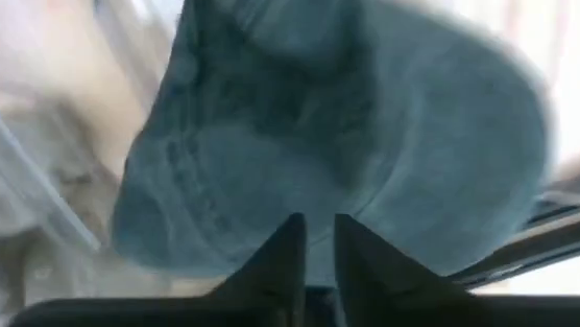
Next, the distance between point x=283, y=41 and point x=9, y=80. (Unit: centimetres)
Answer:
16.3 cm or so.
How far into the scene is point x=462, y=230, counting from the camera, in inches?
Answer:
7.1 in, roughly.
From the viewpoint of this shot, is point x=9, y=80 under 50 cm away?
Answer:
Yes.
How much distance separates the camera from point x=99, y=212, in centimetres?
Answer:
Its depth is about 25.0 cm.
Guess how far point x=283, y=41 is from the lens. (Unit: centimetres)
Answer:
Around 18.7 cm.
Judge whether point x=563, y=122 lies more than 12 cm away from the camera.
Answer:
Yes.
